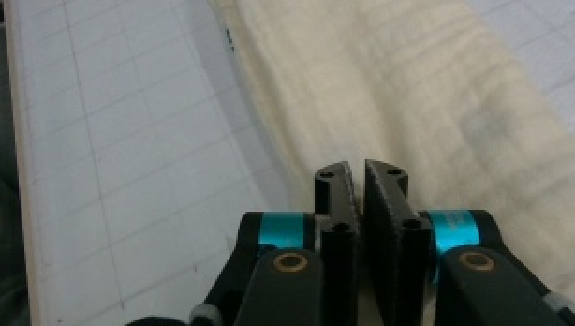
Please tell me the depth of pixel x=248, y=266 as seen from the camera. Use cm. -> 7.8 cm
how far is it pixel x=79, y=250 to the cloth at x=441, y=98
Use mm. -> 128 mm
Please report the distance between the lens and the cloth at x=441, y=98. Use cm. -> 13.2 cm
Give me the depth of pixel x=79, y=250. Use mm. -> 134 mm
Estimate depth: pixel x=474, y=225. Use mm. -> 78 mm
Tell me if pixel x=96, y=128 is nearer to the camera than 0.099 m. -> no
